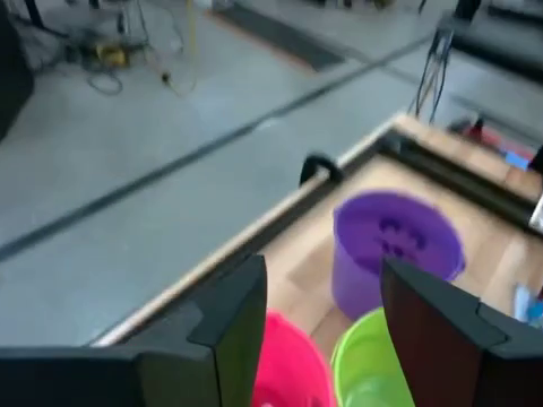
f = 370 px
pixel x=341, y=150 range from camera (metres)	2.14
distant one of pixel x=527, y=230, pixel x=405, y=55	pixel x=405, y=55
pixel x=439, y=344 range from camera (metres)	0.07
